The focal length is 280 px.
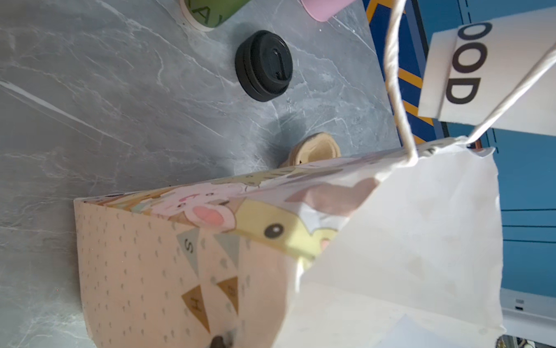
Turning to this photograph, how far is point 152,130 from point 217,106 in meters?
0.103

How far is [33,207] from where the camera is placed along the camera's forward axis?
0.728ft

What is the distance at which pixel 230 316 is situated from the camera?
8.1 cm

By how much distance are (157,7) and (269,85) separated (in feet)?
0.562

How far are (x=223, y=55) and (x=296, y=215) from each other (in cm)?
37.0

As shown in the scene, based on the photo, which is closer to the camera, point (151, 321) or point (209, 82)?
point (151, 321)

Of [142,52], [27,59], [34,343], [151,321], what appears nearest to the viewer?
[151,321]

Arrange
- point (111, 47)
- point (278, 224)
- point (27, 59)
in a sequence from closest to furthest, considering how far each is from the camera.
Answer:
point (278, 224) < point (27, 59) < point (111, 47)

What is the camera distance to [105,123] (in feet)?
0.908

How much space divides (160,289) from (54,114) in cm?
23.7

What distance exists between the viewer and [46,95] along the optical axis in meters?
0.241

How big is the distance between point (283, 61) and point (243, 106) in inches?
3.36

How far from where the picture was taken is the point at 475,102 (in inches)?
9.20

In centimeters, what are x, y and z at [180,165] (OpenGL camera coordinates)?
(-12.4, 1.0, -33.1)

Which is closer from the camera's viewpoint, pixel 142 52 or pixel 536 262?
pixel 142 52

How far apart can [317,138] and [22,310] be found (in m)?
0.398

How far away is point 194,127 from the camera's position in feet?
1.155

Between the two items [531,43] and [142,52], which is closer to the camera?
[531,43]

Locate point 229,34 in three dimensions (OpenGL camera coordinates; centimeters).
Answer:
(-7.4, 19.0, -41.1)

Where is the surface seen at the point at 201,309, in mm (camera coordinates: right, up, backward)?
(-27, -45, -91)

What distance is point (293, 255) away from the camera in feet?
0.219

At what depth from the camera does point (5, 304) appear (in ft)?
0.652

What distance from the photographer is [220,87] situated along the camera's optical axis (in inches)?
15.33
